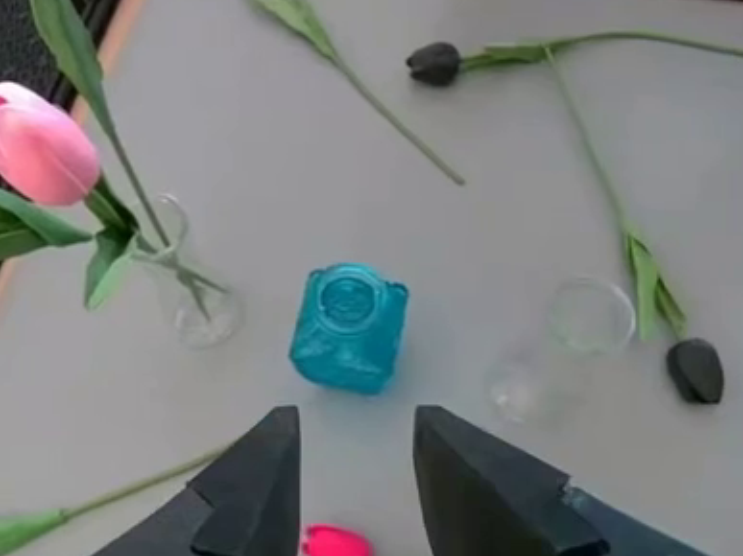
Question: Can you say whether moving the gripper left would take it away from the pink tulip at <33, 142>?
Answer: No

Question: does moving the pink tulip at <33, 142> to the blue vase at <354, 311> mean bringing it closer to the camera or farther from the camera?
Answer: farther

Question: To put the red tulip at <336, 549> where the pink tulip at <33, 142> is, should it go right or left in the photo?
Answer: left

